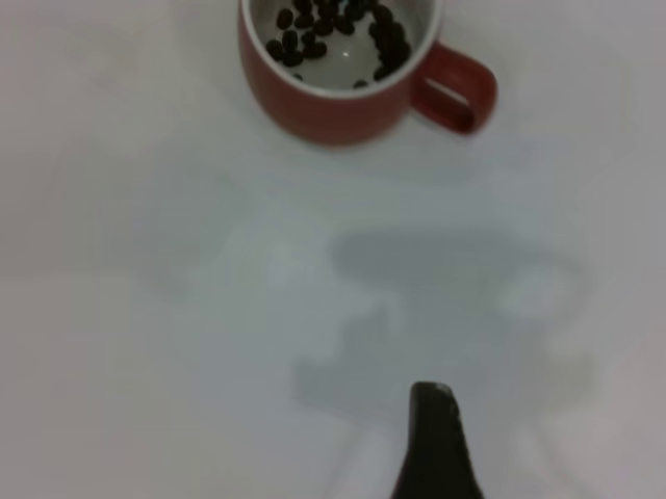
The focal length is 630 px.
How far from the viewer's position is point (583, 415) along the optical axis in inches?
13.36

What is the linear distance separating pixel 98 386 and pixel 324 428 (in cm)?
12.0

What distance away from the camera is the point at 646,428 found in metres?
0.34

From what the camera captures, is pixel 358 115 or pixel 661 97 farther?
pixel 661 97

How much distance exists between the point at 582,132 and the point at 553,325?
105mm

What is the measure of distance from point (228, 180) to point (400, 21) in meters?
0.12

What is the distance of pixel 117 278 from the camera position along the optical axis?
1.095ft

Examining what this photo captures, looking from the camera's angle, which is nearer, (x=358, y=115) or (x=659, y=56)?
(x=358, y=115)

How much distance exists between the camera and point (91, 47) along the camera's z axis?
1.105 feet

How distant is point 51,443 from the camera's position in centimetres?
33.1

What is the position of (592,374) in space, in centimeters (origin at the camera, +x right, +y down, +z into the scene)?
(14.1, 6.4, 34.0)

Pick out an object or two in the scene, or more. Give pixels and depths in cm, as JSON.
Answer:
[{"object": "red cup", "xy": [322, 98], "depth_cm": 25.6}]

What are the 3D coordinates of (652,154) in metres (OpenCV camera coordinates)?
(0.175, -0.054, 0.343)

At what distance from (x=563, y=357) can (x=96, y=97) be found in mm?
283

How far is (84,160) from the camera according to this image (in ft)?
1.10

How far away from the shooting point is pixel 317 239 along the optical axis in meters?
0.34

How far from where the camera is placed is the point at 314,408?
0.34m
